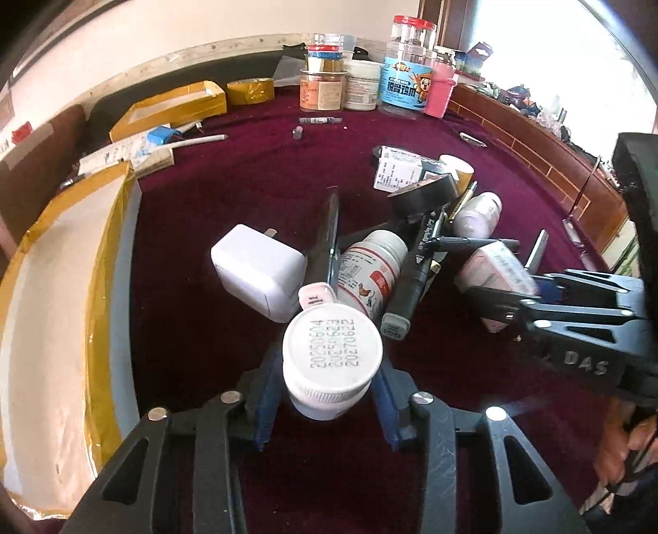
1. In this picture, how far from the camera is the maroon table near (230, 197)?
20.4 cm.
2. The maroon table near (230, 197) and the white pill bottle near (332, 362): distance?
18.6 cm.
3. How far does the camera sit from the spot at (152, 132)?
27.3 cm.
4. Give the depth of the white pill bottle near (332, 362) relative to the camera.
7.2 cm.
5. What's the z-distance of the spot at (185, 288) from the camera?
14.5 cm.
6. Tell me which of the spot at (375, 317) and the spot at (427, 132) sits nearer to the lens.
The spot at (375, 317).
7. Depth estimate for the spot at (392, 264), please.
12.7 cm.
